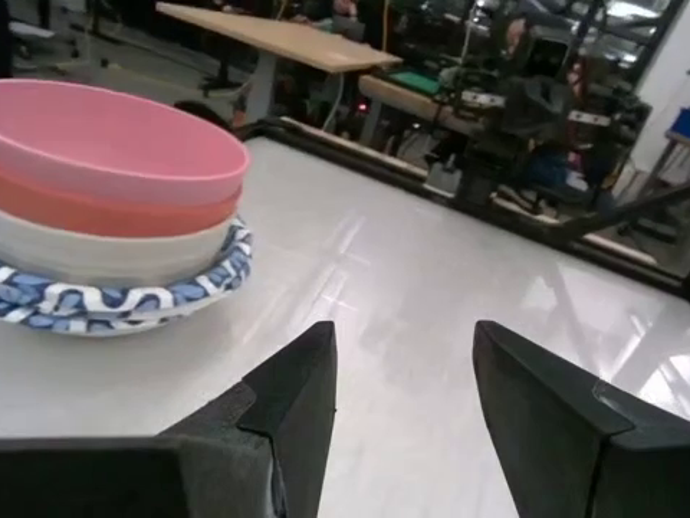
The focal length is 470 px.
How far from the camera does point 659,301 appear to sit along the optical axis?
0.672 m

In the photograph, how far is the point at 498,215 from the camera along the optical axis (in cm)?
74.4

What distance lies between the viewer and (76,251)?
0.244m

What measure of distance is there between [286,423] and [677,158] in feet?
16.310

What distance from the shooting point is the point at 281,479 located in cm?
6.3

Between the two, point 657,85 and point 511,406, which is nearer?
point 511,406

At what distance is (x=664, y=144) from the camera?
4174 mm

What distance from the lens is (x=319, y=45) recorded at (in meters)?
2.409

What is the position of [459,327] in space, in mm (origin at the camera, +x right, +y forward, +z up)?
(106, 426, -63)

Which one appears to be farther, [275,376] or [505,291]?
[505,291]

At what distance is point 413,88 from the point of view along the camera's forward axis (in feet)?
7.427

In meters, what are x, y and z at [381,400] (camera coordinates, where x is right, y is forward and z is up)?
(0.024, 0.306, -0.094)

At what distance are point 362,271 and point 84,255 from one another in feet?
0.884

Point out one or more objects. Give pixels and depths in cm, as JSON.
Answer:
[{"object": "lowest bowls", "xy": [69, 294], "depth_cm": 24.7}, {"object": "pink bowl", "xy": [99, 137], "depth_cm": 34.3}, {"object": "red bowl", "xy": [86, 206], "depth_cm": 23.3}, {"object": "cream bowl", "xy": [86, 248], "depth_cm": 24.4}]

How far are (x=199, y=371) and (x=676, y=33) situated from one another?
525.2 cm

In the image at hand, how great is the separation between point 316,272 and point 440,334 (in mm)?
126

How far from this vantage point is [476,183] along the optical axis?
2.429ft

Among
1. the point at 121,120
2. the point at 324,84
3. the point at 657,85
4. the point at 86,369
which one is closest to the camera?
the point at 86,369
